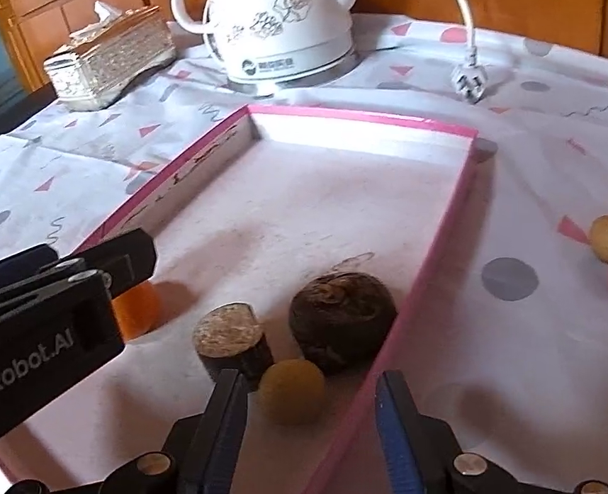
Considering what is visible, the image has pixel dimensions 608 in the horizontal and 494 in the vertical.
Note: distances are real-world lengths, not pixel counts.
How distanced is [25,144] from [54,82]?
0.11 m

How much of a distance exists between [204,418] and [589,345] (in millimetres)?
175

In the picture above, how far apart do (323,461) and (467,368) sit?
8.0 centimetres

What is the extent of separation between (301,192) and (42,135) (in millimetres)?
461

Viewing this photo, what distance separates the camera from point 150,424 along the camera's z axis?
17.7 centimetres

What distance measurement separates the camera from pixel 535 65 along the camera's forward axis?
0.38 metres

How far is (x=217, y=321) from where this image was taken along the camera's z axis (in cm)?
18.5

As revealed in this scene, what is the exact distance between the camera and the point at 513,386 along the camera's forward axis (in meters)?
0.16

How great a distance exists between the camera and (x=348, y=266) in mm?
228

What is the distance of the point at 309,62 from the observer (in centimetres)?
41.6

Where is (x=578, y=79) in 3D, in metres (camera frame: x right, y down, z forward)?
(0.280, -0.176, 0.359)

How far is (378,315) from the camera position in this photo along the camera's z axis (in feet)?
0.58

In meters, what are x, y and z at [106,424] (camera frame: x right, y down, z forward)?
(-0.094, 0.084, 0.180)

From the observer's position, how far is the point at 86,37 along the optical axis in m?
0.50

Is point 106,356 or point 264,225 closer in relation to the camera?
point 106,356

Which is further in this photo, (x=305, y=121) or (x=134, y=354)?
(x=305, y=121)

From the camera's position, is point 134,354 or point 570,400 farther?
point 134,354

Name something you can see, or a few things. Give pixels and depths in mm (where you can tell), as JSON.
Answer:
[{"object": "small tan fruit", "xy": [290, 390], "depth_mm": 160}, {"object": "pink-rimmed tray", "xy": [451, 223]}, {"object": "dark round fruit", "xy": [340, 312], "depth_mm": 176}]
